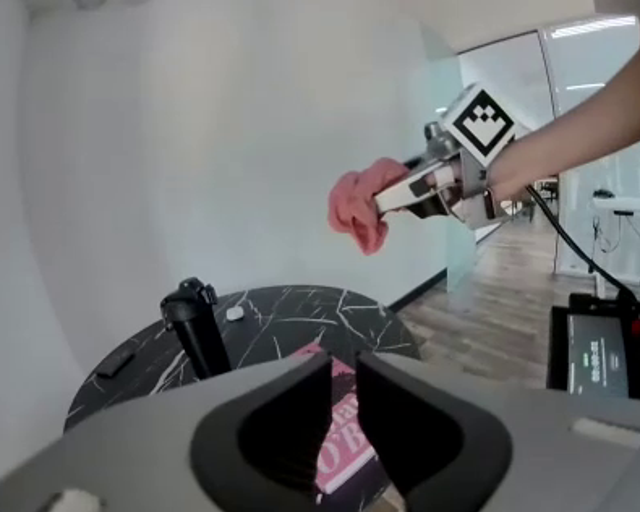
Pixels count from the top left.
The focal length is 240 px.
the spot at (200, 268) z distance from camera - 97 cm
range delta the spot at (564, 281) minus the spot at (316, 211) - 20 cm
the spot at (482, 261) or the spot at (402, 135) in front - the spot at (402, 135)
the spot at (375, 226) depth value - 27 cm
